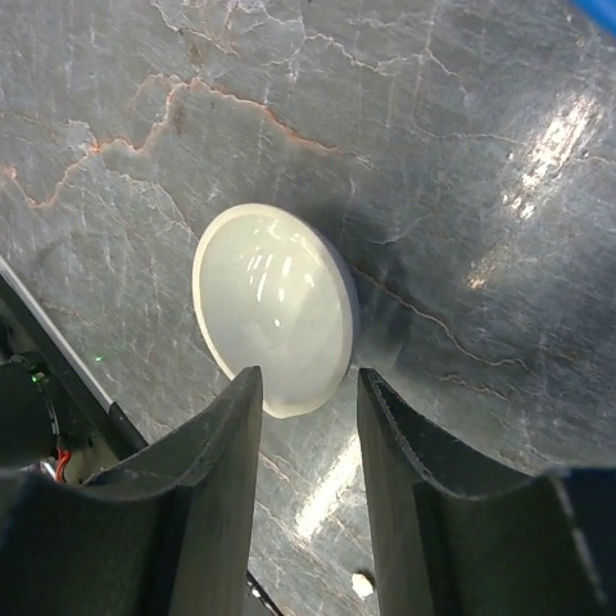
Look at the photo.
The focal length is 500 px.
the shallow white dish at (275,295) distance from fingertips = 3 centimetres.
